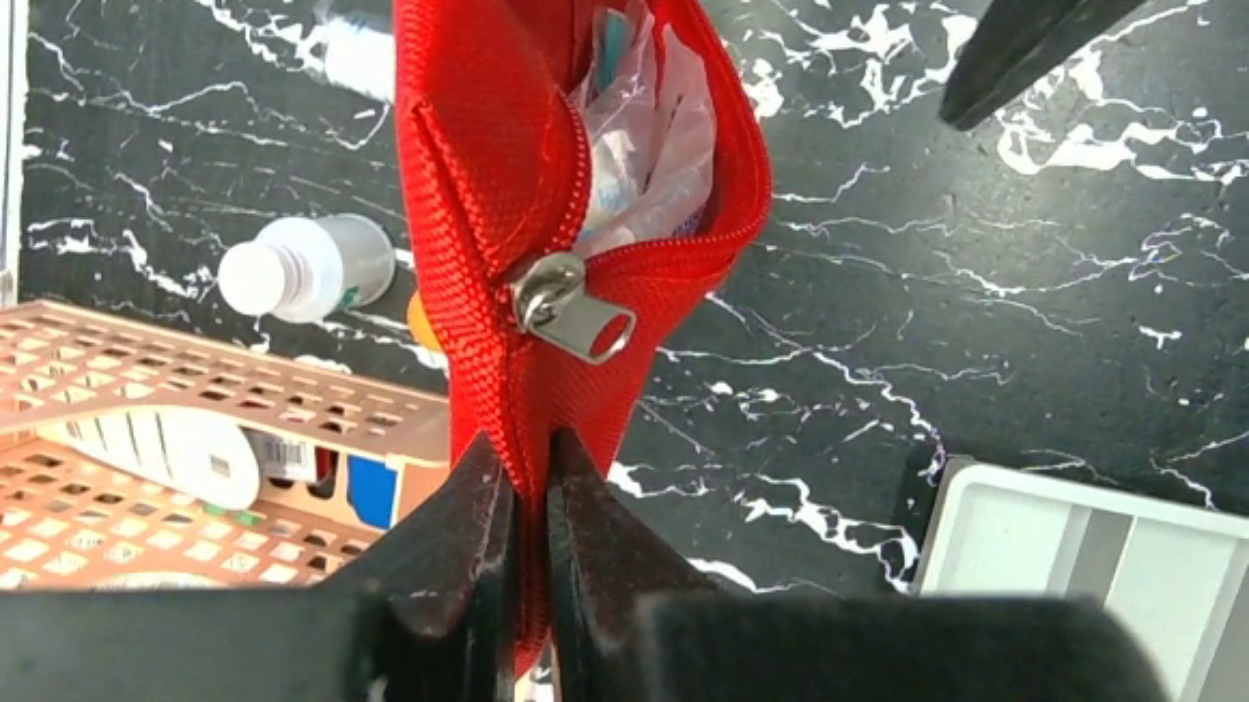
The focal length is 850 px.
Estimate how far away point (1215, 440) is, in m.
0.36
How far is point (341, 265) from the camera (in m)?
0.37
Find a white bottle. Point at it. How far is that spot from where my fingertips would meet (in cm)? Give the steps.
Where the fingertips would meet: pixel (533, 445), depth ≈ 14.9 cm
White bottle: pixel (309, 268), depth ≈ 35.4 cm
Forward = object depth − fingertip depth = 35.4 − 14.9 = 20.5 cm
Right of the fingertips ≈ -9.7 cm
Down from the fingertips ≈ -4.8 cm
Straight-line distance = √(forward² + right² + down²) = √(20.5² + (-9.7)² + (-4.8)²) = 23.2 cm
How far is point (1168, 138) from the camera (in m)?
0.34
